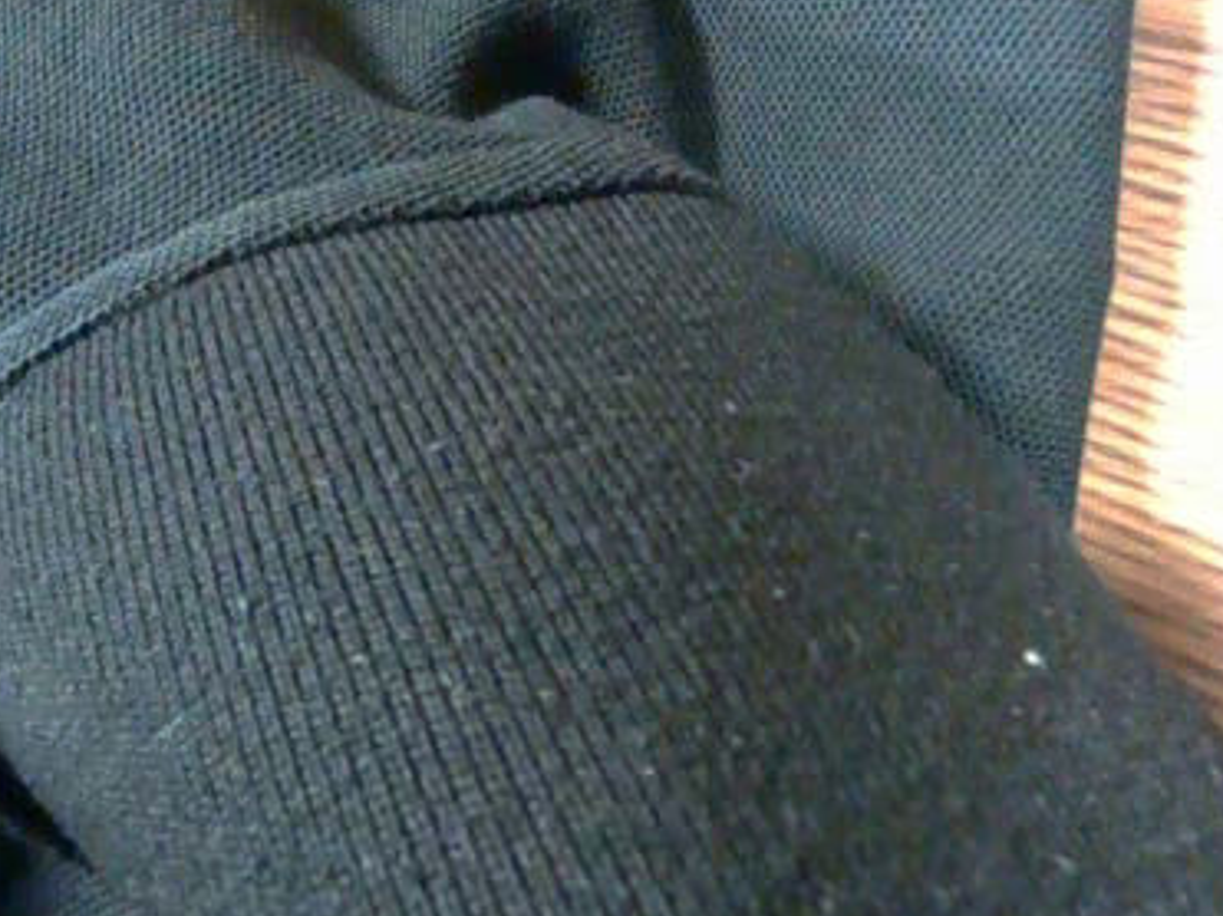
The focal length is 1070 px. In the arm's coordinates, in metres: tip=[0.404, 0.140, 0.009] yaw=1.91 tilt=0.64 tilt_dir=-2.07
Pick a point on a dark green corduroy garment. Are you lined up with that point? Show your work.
Dark green corduroy garment: at (314, 301)
Spot straight below the gripper: (540, 808)
Error right in the image ~ -0.004 m
Error up in the image ~ 0.042 m
Image right, in the arm's axes = (cos(yaw), sin(yaw)) = (cos(1.91), sin(1.91)) = (-0.333, 0.943)
Image up, in the arm's axes = (-sin(yaw), cos(yaw)) = (-0.943, -0.333)
Move = error right * image right + error up * image up = -0.004 * (-0.333, 0.943) + 0.042 * (-0.943, -0.333) = (-0.038, -0.018) m
New position = tip + move = (0.404, 0.140) + (-0.038, -0.018) = (0.366, 0.122) m
Length of the move = sqrt((-0.038)**2 + (-0.018)**2) = 0.042 m
Lined up (within 0.02 m)? 0.042 >= 0.02, so no
